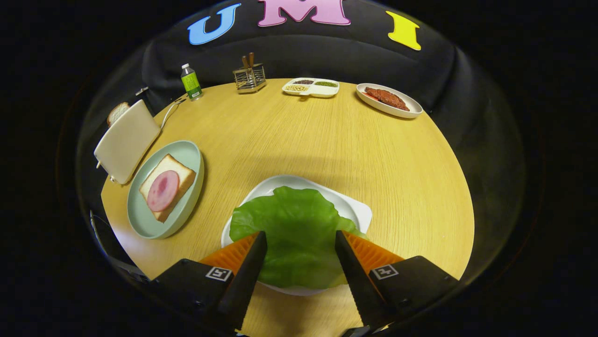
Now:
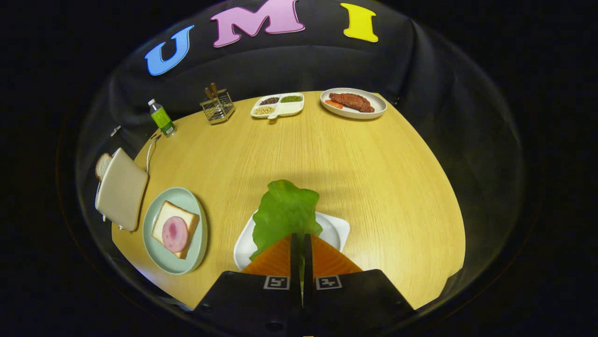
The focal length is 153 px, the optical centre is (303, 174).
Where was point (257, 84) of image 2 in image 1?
[292, 68]
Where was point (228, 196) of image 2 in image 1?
[236, 160]
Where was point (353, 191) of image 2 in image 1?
[379, 180]
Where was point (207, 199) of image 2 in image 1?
[212, 158]
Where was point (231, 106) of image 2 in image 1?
[264, 81]
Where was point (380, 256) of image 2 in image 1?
hidden
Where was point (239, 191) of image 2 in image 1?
[250, 157]
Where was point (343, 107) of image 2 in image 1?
[378, 101]
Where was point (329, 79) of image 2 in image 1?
[366, 76]
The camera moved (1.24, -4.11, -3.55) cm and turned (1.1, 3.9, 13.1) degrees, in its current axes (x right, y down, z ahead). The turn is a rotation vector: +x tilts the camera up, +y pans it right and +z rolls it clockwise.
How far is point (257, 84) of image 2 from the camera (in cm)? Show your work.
In image 1: (292, 68)
Lens distortion: too large to triangulate
Depth ≈ 51.3 cm
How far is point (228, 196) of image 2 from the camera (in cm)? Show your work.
In image 1: (236, 160)
Lens distortion: too large to triangulate
Depth ≈ 26.0 cm
